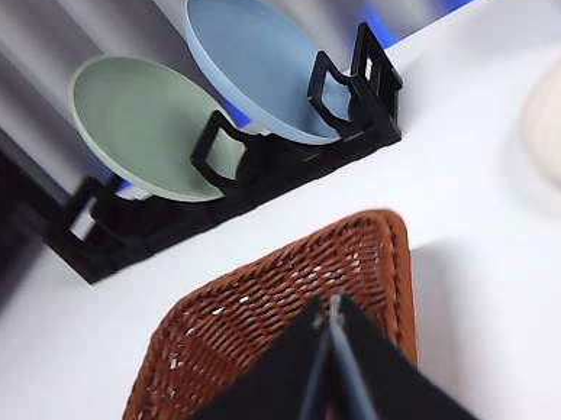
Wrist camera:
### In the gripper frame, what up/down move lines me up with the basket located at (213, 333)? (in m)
Down: 0.178 m.

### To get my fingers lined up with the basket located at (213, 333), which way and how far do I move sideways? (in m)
Left: 0.078 m.

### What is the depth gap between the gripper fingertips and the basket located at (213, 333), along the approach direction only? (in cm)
About 26.7 cm.

